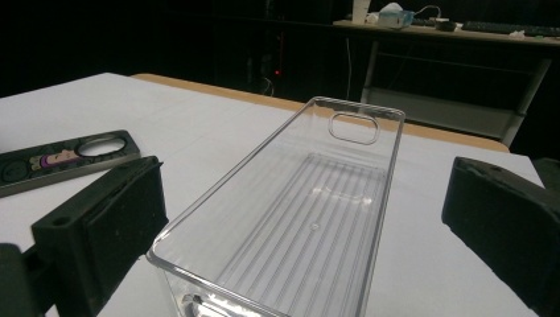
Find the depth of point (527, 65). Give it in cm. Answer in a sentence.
The distance between the lens and point (527, 65) is 135.7 cm.
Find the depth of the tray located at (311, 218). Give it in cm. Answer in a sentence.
The distance between the lens and the tray located at (311, 218) is 25.8 cm.
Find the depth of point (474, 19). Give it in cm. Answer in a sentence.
The distance between the lens and point (474, 19) is 143.1 cm.
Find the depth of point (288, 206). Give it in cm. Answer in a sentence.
The distance between the lens and point (288, 206) is 27.1 cm.
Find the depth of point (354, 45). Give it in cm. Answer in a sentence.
The distance between the lens and point (354, 45) is 165.2 cm.
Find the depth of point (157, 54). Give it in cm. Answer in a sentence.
The distance between the lens and point (157, 54) is 158.8 cm.
